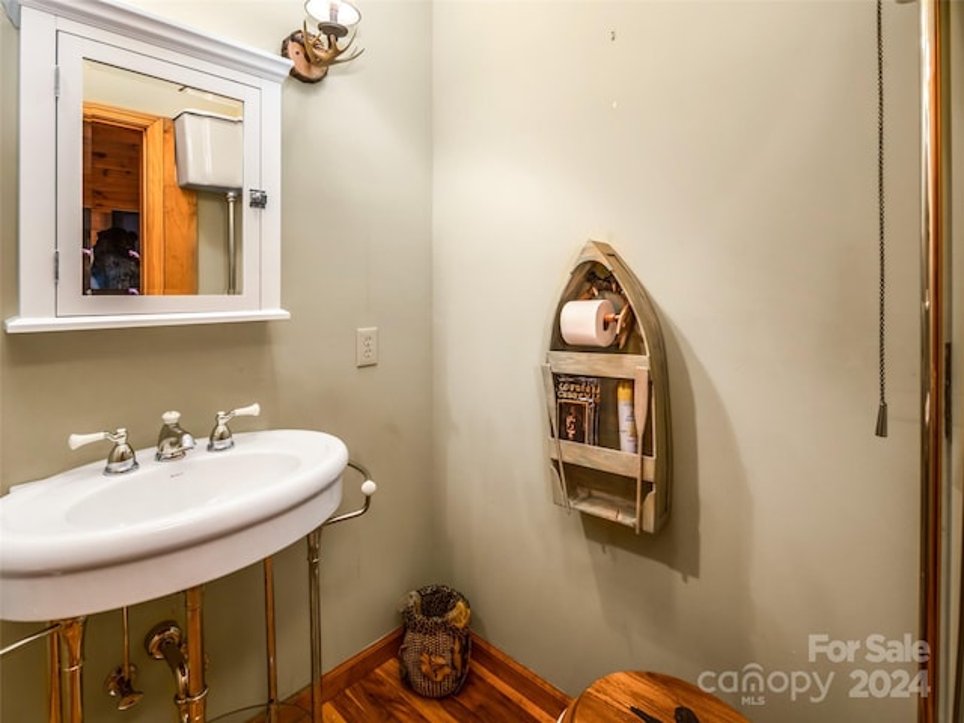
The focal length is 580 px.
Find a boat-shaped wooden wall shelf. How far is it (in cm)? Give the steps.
Location: (597, 404)
Edges: (600, 241), (618, 521)
Apparent size = √((618 − 600)² + (521 − 241)²) = 281 px
Real size ≈ 58.7 cm
Depth = focal length × real size / apparent size = 580 × 58.7 / 281 = 121.2 cm
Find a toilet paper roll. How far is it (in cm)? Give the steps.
Location: (588, 323)
Edges: (559, 321), (615, 326)
Apparent size = √((615 − 559)² + (326 − 321)²) = 56 px
Real size ≈ 11.4 cm
Depth = focal length × real size / apparent size = 580 × 11.4 / 56 = 118.1 cm
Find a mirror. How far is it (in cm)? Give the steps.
Location: (158, 186)
Edges: (146, 77), (170, 291)
Apparent size = √((170 − 146)² + (291 − 77)²) = 215 px
Real size ≈ 41.4 cm
Depth = focal length × real size / apparent size = 580 × 41.4 / 215 = 111.7 cm
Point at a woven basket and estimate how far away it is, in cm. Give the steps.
Location: (436, 640)
Edges: (433, 696), (437, 585)
Apparent size = √((437 − 433)² + (696 − 585)²) = 111 px
Real size ≈ 29.0 cm
Depth = focal length × real size / apparent size = 580 × 29.0 / 111 = 151.5 cm
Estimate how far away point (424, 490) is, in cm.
172.4
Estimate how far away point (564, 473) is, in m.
1.277
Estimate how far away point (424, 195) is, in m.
1.647
